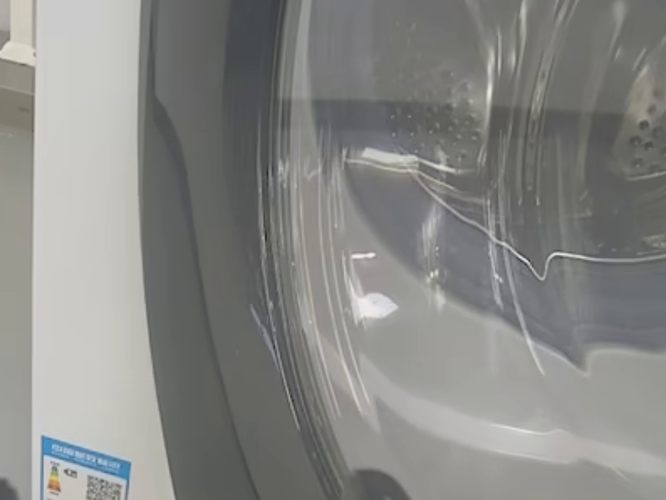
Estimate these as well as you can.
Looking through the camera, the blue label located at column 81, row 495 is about 21.7 in away.
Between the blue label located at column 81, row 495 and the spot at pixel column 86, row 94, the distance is 11.3 in.
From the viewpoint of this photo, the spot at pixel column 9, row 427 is 26.7 in away.
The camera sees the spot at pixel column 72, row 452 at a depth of 21.0 in.
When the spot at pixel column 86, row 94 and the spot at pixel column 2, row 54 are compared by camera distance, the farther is the spot at pixel column 2, row 54.
